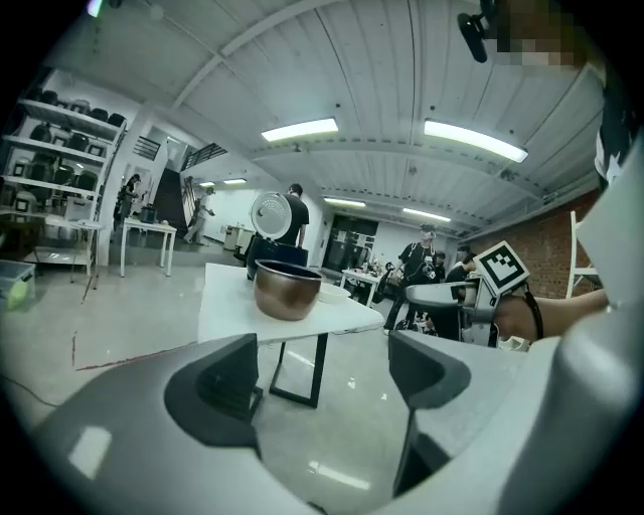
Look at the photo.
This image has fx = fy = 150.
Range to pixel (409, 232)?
426.7 centimeters

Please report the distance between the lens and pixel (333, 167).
313.0 centimeters

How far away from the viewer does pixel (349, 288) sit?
247.3 centimeters

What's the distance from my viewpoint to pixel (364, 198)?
396.1 centimeters

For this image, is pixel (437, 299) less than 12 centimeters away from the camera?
nope

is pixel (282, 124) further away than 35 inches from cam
yep

